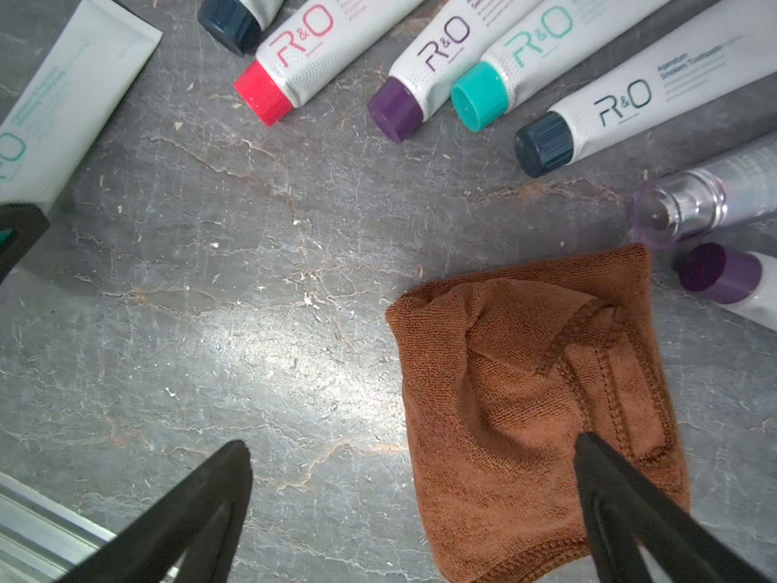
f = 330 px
Input: From the wrist camera view, how far is the brown cloth at pixel (520, 384) from the fingertips?
A: 51 mm
B: 94 mm
C: 28 mm
Output: B: 94 mm
